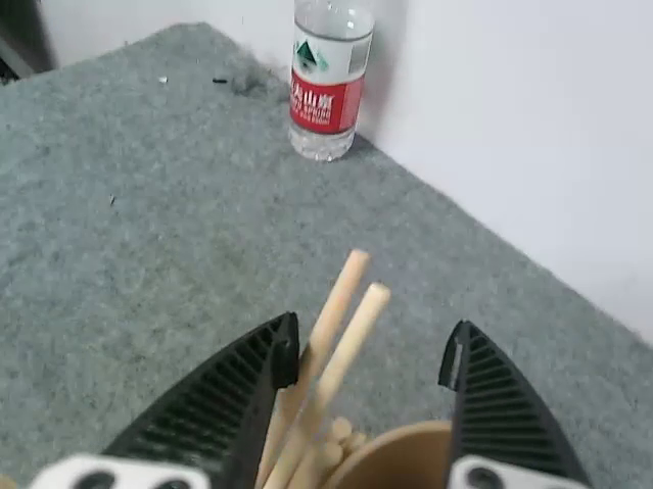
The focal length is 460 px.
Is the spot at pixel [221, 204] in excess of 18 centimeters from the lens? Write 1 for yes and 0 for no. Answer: 1
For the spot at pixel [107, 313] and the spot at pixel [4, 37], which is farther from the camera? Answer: That's the spot at pixel [4, 37].
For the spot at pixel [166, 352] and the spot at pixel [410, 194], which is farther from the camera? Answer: The spot at pixel [410, 194] is the farther one.
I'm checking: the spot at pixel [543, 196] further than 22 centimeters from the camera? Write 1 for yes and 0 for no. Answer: 1
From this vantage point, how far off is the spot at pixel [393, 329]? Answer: Its depth is about 36.8 centimeters.
